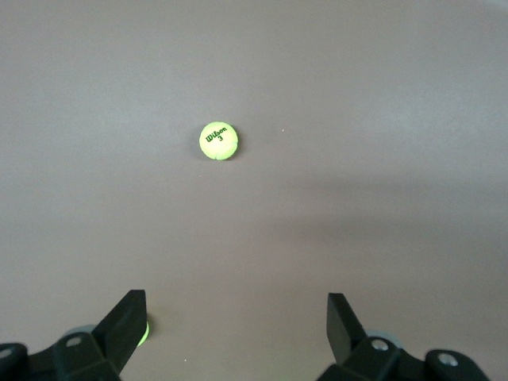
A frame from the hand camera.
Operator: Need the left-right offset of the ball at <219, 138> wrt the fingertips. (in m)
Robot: 0.055m left
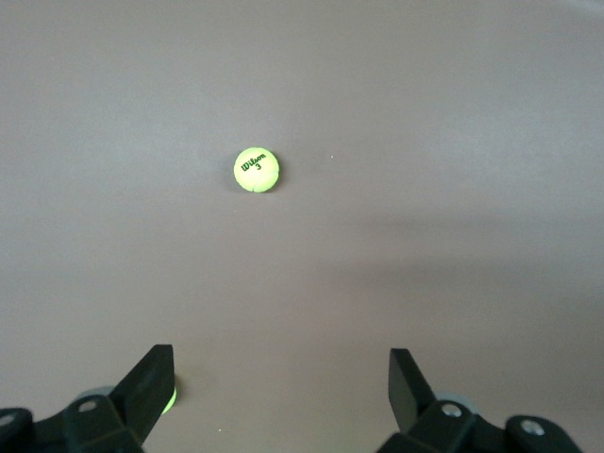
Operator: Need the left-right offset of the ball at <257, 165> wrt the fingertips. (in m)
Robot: 0.061m left
